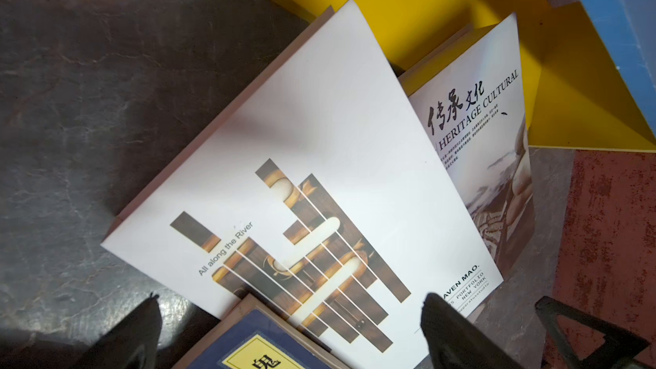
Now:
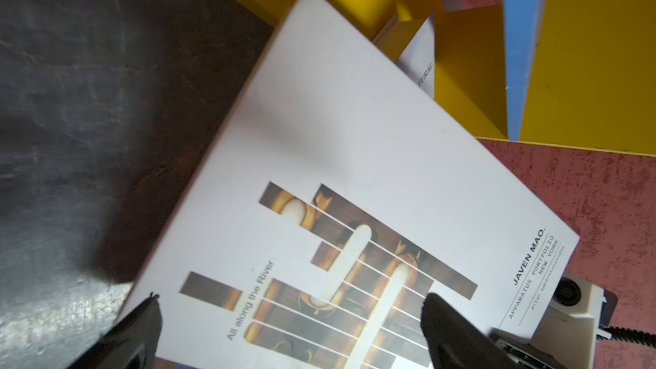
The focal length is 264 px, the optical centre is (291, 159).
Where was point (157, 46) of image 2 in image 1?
[240, 59]
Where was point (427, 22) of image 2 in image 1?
[510, 17]
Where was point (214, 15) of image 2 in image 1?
[283, 34]
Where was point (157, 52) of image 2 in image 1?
[240, 64]
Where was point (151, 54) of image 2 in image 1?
[236, 65]
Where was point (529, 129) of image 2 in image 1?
out of view
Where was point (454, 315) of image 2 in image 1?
on the gripper
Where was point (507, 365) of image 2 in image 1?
on the gripper
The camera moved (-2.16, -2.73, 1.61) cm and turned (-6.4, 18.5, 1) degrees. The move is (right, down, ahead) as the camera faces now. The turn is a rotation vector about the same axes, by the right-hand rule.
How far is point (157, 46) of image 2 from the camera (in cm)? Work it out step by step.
In image 1: (240, 59)
Lens distortion: small, but non-square pixels can throw off triangulation
Depth ≈ 13.6 cm
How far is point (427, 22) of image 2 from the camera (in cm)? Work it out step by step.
In image 1: (510, 17)
Lens distortion: small, but non-square pixels can throw off triangulation
Depth ≈ 26.8 cm
